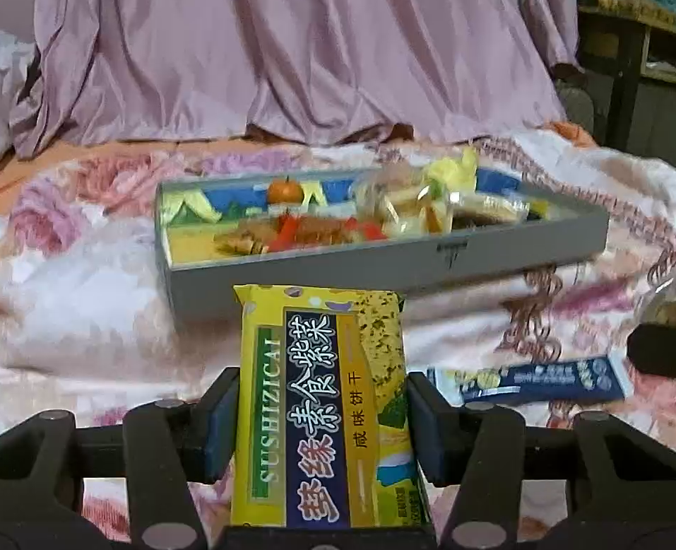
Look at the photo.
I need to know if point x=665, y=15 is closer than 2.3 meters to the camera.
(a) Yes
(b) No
(a)
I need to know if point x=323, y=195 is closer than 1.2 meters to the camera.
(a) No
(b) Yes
(b)
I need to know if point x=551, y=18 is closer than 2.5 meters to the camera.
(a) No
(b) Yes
(b)
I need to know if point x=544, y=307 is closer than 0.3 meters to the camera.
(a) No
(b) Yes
(a)
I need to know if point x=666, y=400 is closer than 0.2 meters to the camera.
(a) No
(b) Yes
(a)
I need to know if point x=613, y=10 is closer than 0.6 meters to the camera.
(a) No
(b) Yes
(a)
